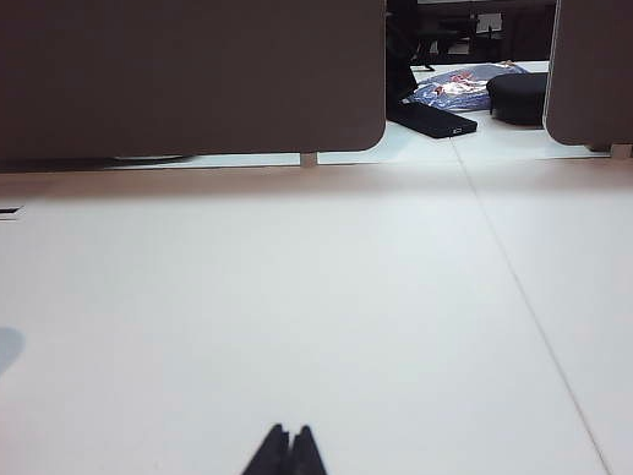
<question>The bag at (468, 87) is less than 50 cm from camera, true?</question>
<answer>no</answer>
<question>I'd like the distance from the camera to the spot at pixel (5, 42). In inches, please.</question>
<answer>26.6 in</answer>
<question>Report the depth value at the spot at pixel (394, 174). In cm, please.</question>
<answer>68.5 cm</answer>
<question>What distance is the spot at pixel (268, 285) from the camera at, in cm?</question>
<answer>46.6 cm</answer>
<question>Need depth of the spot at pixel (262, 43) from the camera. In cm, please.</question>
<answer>64.3 cm</answer>
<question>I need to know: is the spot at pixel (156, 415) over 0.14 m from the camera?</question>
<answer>yes</answer>
